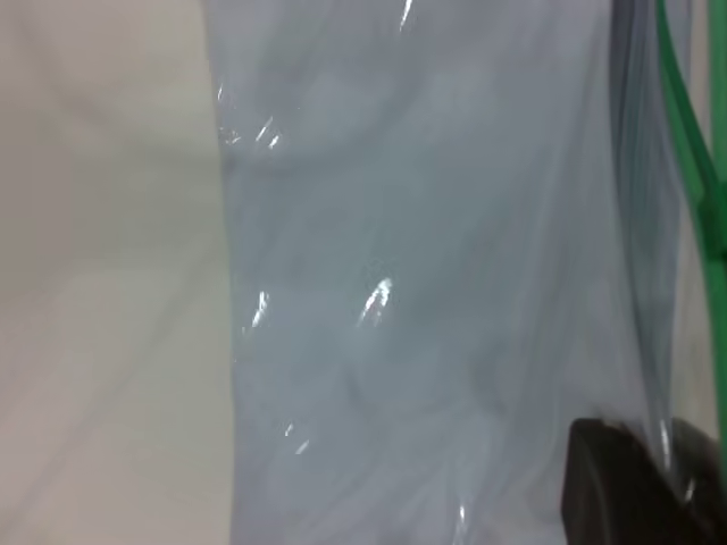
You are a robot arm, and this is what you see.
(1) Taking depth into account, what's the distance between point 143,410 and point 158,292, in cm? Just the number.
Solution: 5.1
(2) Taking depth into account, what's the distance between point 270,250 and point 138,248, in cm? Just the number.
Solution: 6.0
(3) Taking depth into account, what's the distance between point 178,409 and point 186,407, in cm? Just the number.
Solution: 0.4
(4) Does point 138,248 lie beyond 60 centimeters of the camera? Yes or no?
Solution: No
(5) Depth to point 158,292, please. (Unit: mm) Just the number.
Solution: 304
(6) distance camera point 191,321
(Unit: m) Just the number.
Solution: 0.300
